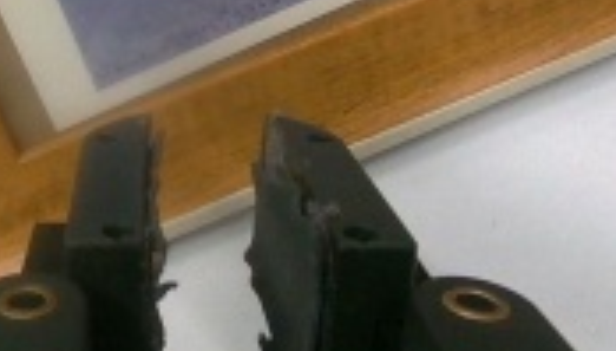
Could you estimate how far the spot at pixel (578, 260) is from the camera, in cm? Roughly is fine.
17 centimeters
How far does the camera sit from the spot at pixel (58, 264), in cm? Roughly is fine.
8 centimeters
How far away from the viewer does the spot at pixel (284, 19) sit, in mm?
158 millimeters
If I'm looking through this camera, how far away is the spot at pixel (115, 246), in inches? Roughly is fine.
3 inches
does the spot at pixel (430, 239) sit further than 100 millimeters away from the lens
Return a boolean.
true
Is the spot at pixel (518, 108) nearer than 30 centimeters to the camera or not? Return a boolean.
true
